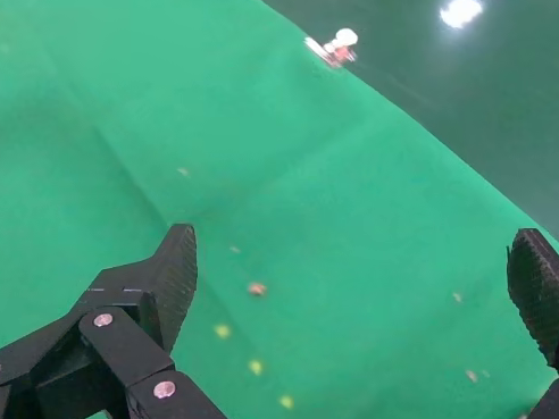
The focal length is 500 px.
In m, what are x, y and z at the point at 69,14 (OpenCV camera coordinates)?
(-0.372, -0.349, 0.920)

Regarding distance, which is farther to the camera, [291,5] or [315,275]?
[291,5]

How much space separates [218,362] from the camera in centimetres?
53.3

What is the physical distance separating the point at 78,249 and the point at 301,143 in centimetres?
31.8

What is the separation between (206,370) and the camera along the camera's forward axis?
0.531 metres

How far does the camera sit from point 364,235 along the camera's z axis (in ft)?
1.834

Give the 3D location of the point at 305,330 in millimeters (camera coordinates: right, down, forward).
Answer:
(28, 129, 524)

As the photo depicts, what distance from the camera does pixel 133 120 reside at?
75.4 cm

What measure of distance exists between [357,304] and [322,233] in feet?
0.313

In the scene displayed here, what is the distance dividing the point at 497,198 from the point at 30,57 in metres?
0.792

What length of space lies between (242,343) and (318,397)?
0.101 metres

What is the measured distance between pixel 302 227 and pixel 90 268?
27.3 centimetres

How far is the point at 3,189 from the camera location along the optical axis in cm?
75.2

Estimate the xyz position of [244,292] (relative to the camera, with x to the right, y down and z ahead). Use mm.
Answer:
(-38, 93, 564)

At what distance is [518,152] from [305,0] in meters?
0.410

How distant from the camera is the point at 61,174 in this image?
2.422 feet

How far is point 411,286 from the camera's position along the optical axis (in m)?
0.518

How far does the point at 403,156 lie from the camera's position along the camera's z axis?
594 mm

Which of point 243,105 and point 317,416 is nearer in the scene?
point 317,416

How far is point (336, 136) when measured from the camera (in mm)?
632
